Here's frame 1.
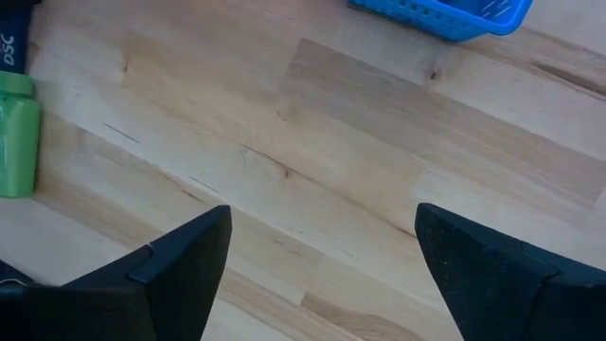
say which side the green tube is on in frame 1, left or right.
left
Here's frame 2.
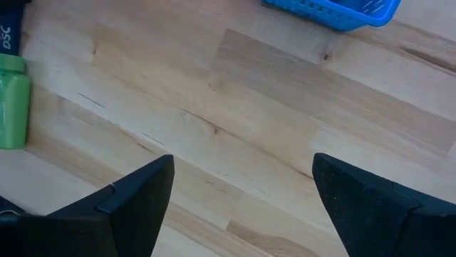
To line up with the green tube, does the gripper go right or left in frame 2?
left
